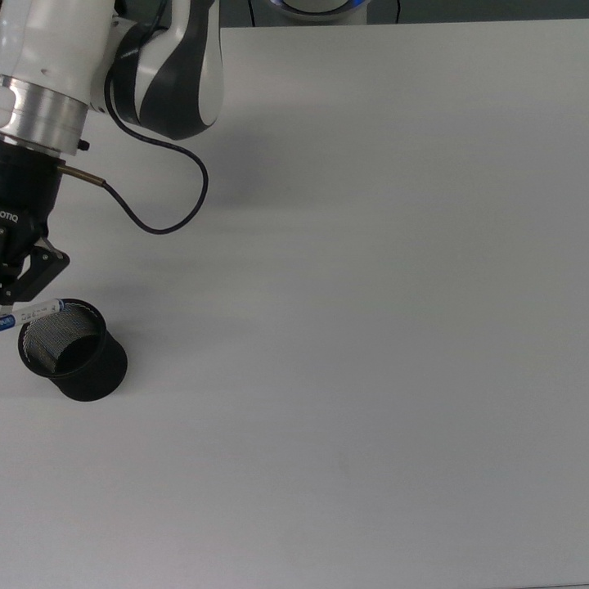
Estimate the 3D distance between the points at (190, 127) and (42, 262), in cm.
19.6
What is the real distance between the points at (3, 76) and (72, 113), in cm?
5.9
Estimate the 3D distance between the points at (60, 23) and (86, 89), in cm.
5.8
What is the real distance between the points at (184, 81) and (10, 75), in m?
0.149
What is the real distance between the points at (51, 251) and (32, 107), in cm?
12.2
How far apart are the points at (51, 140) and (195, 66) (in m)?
0.153
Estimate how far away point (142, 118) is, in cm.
71.9
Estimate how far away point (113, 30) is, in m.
0.696
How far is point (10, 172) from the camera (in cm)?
61.8
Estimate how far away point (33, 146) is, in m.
0.631
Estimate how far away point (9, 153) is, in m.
0.617
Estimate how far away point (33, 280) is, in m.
0.639
